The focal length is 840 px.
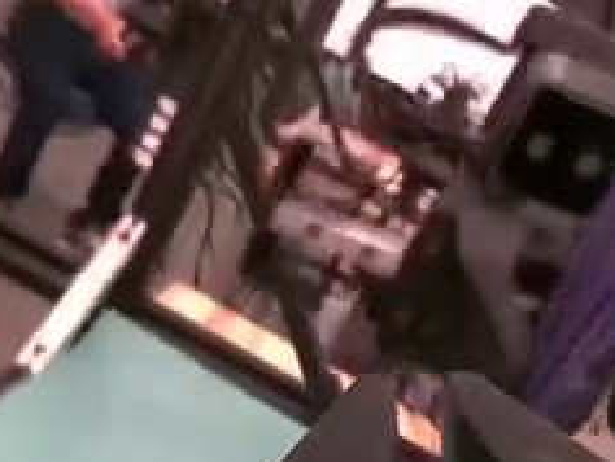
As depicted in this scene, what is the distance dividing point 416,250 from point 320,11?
16.81 inches

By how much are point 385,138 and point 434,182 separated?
0.083 ft

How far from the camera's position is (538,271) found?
236 millimetres

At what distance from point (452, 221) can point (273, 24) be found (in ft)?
1.42

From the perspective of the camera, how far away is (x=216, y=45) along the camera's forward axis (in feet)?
2.17

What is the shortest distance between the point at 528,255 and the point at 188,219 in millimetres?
493

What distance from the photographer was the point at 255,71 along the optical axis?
66.7 cm

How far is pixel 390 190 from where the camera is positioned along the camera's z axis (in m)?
0.28

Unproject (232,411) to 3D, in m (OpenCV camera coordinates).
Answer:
(-0.060, 0.146, 0.683)

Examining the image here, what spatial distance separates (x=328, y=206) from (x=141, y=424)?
379mm

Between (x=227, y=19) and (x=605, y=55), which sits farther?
(x=227, y=19)

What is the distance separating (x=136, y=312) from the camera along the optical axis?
731 mm

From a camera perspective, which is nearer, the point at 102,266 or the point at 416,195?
the point at 416,195

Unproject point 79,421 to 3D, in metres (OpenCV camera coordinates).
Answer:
(-0.155, 0.131, 0.580)

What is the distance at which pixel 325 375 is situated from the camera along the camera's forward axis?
72.6 centimetres

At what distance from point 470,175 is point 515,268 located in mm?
44

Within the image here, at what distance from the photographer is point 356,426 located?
0.09 meters

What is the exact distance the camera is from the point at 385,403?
0.305 feet

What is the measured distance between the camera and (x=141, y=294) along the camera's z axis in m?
0.72

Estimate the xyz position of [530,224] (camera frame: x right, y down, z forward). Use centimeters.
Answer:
(6.8, -0.2, 25.5)

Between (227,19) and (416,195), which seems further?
(227,19)
